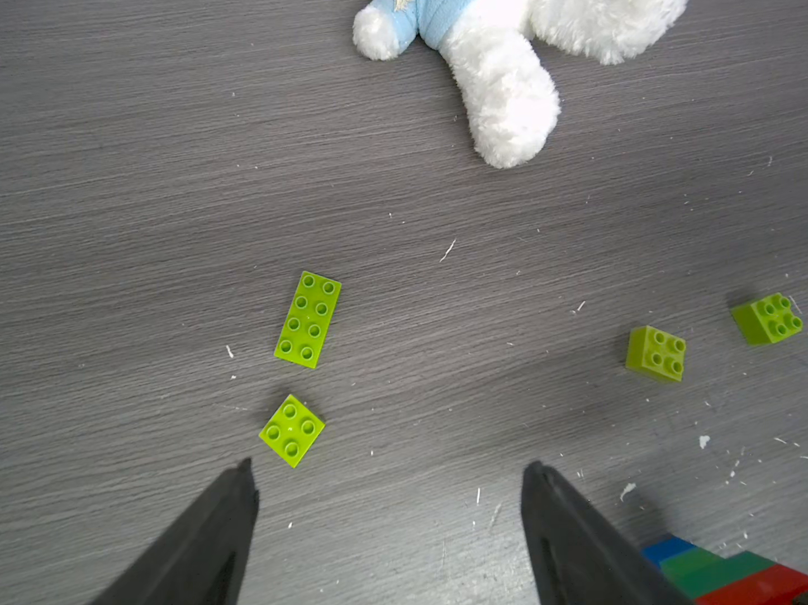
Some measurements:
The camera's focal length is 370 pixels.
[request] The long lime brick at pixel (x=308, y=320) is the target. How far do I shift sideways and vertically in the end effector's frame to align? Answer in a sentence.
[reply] It's 5.4 centimetres left and 6.4 centimetres down in the gripper's frame.
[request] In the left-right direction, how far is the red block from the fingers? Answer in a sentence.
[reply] Seen from the wrist camera, the red block is offset from the fingertips by 20.1 centimetres right.
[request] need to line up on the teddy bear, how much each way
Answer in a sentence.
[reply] In the plane perpendicular to the gripper's axis, the tool must move to align with the teddy bear by 12.8 centimetres right and 12.3 centimetres up.
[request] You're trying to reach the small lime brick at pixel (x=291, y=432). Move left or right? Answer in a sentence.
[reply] The side of the gripper that the small lime brick at pixel (x=291, y=432) is on is the left.
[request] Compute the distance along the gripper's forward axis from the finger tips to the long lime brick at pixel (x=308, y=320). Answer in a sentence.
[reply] Ignoring sideways offset, the long lime brick at pixel (x=308, y=320) is ahead of the fingertips along the tool axis by 17.4 centimetres.
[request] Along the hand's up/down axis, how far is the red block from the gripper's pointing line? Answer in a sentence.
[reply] In the end effector frame, the vertical misalignment between the approach axis and the red block is 14.9 centimetres down.
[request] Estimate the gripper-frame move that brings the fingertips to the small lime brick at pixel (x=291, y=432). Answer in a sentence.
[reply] It's 5.9 centimetres left, 10.9 centimetres down and 11.6 centimetres forward in the gripper's frame.
